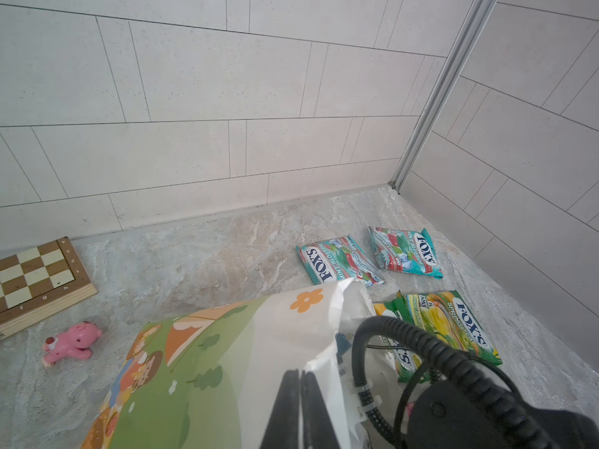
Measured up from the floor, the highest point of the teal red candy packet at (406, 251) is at 4.1 cm.
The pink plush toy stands 3.6 cm high.
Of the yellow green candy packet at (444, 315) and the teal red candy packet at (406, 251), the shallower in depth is the yellow green candy packet.
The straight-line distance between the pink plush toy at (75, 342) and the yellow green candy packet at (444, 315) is 58.1 cm.
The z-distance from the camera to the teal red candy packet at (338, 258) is 50.6 cm.
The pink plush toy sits 33.6 cm from the camera.
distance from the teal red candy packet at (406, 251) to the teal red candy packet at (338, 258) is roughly 16.2 cm
